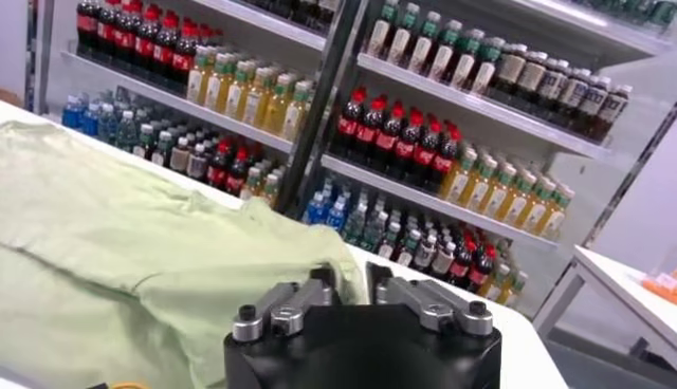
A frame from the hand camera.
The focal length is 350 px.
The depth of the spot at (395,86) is 140.6 cm.
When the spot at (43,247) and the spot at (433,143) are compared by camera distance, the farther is the spot at (433,143).
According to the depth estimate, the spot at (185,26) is 121.3 cm from the camera.
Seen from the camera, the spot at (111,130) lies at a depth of 129.1 cm.
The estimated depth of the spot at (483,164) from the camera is 118.5 cm.
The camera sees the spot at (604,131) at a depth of 114.3 cm.
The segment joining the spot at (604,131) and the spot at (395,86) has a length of 73.9 cm.
